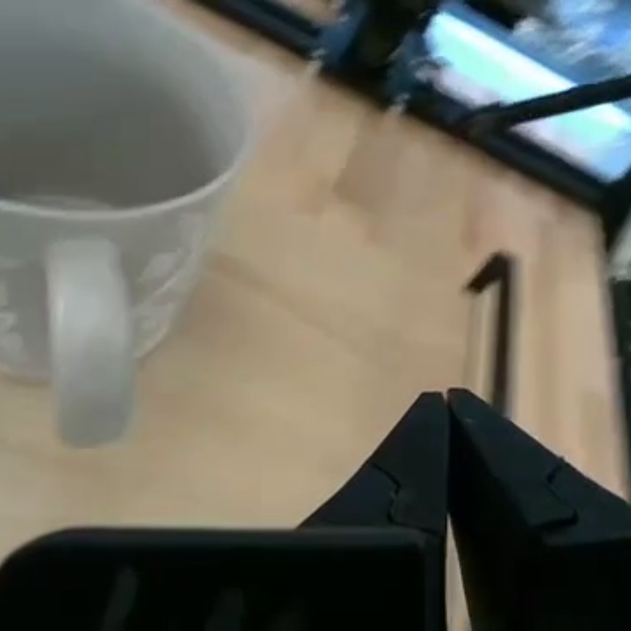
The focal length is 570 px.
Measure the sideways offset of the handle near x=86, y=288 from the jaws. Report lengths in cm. 7.6 cm to the left
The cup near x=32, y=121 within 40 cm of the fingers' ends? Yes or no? yes
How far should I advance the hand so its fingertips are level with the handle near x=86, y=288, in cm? about 2.6 cm
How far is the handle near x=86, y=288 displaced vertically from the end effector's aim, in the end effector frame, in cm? 1.9 cm up
